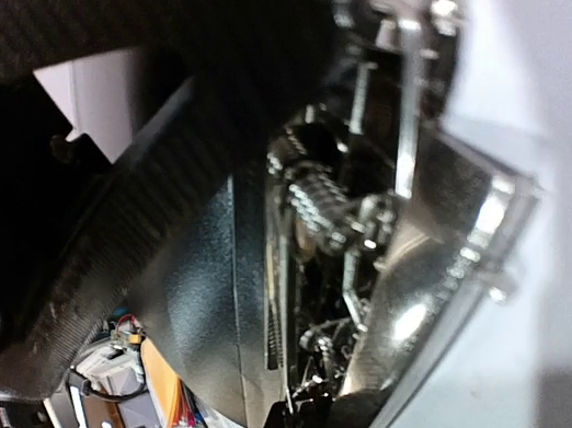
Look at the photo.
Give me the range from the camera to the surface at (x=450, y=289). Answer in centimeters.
4 cm
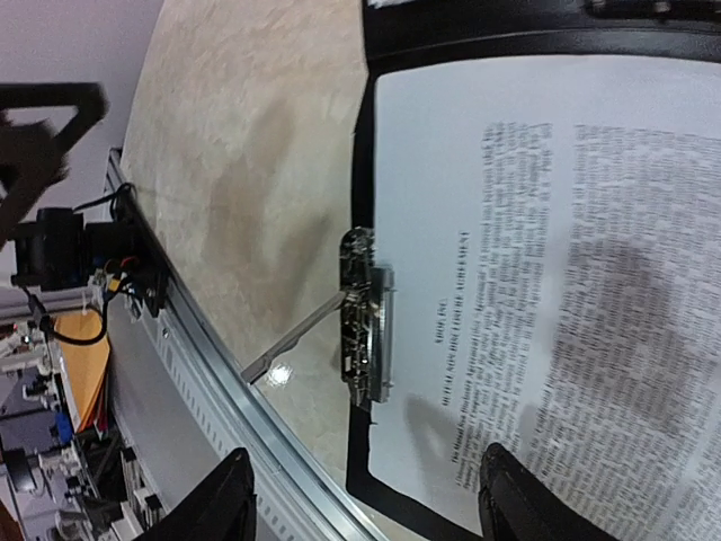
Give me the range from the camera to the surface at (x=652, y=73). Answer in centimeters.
9 cm
